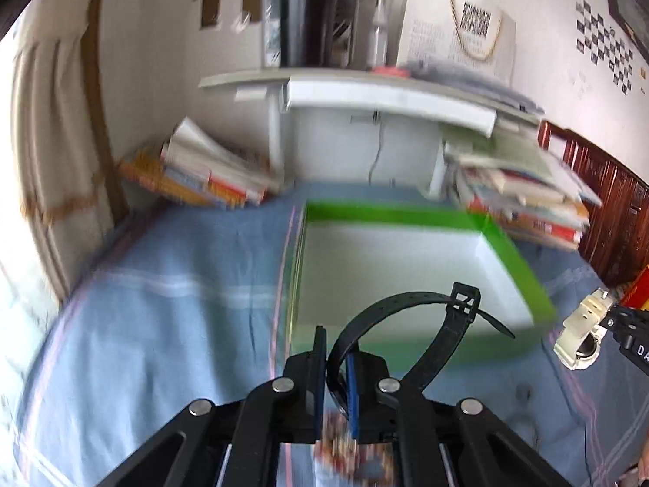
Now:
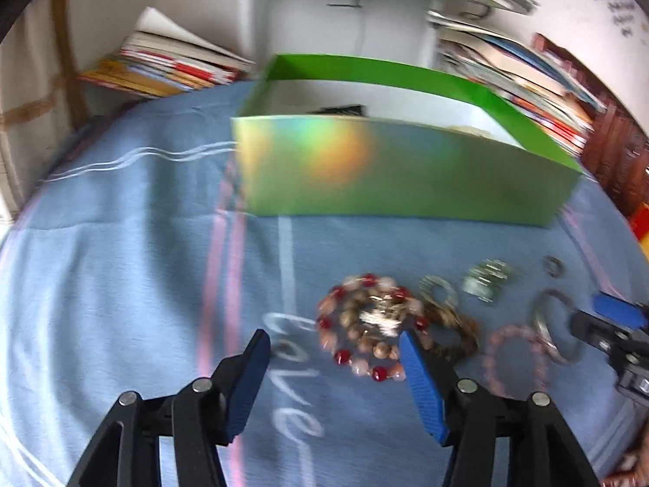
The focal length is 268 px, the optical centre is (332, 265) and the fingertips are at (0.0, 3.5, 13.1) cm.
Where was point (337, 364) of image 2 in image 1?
[353, 479]
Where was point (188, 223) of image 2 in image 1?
[248, 374]
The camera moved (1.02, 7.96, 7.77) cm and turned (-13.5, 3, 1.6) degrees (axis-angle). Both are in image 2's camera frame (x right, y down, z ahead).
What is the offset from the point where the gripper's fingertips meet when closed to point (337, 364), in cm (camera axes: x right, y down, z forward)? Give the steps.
Same point in image 1: (353, 479)
Lens distortion: too large to triangulate
Estimated depth ~ 12.5 cm
Right of the camera ~ 0.2 cm
Down from the camera ~ 4.8 cm
Offset = (right, down, depth) - fingertips = (0.2, 4.8, 12.5) - (0.0, 3.5, 13.1) = (0.2, 1.3, -0.6) cm
Between the fingers? maybe
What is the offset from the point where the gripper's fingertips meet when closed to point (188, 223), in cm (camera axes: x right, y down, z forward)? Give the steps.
Same point in image 1: (248, 374)
Lens distortion: too large to triangulate
Estimated depth ~ 16.9 cm
Right of the camera ~ -10.3 cm
Down from the camera ~ -3.0 cm
Offset = (right, down, depth) - fingertips = (-10.3, -3.0, 16.9) - (0.0, 3.5, 13.1) = (-10.3, -6.5, 3.8) cm
Between the fingers? no
